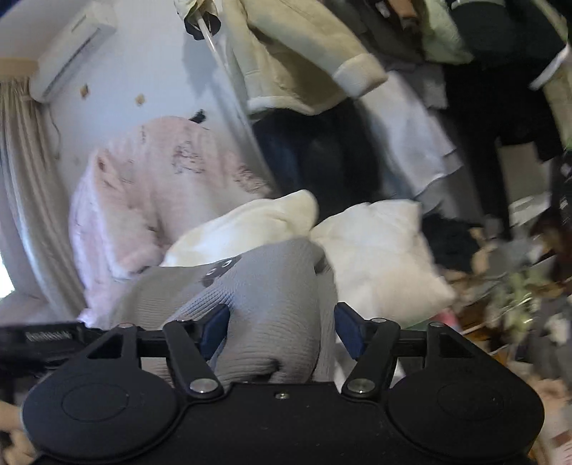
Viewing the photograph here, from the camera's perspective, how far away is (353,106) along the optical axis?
682 mm

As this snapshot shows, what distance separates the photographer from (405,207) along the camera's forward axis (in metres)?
0.34

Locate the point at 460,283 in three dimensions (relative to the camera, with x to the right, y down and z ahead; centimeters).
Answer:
(63.2, 12.4, 77.8)

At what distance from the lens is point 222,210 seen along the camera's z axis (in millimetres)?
749

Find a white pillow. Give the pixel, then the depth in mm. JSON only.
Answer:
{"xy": [378, 250], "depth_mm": 291}

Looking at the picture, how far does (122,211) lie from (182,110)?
63.7 cm

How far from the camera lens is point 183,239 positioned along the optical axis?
496 millimetres

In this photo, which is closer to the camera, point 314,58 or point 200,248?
point 200,248

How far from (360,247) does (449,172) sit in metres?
0.59

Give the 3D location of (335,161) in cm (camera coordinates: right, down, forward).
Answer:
(14.8, -23.8, 69.3)

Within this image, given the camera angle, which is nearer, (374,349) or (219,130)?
(374,349)

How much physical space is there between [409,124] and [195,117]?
88.6cm

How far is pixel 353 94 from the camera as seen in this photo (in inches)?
20.92

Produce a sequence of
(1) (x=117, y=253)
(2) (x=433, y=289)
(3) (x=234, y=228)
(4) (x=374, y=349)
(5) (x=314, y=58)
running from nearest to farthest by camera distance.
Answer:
(4) (x=374, y=349) < (2) (x=433, y=289) < (3) (x=234, y=228) < (5) (x=314, y=58) < (1) (x=117, y=253)

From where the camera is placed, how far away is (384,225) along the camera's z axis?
32.5 centimetres

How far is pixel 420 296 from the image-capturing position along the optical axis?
0.773 feet

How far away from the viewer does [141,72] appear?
1.01 metres

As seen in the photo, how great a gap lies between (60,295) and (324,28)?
64.28 inches
